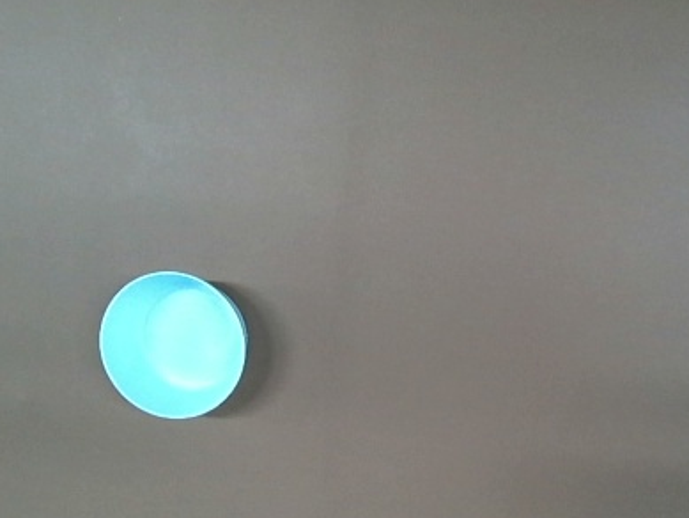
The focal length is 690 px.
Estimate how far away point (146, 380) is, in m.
0.569
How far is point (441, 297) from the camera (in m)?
0.565
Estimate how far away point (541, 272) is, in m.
0.557
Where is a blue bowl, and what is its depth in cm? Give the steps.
Location: (172, 343)
Edge pixels: (119, 291), (226, 397)
Span in the image = sqrt((226 - 119)^2 + (397 - 291)^2) = 151 px
Actual span ≈ 12.0 cm
Depth = focal length * actual span / span in the image = 690 * 12.0 / 151 = 54.8 cm
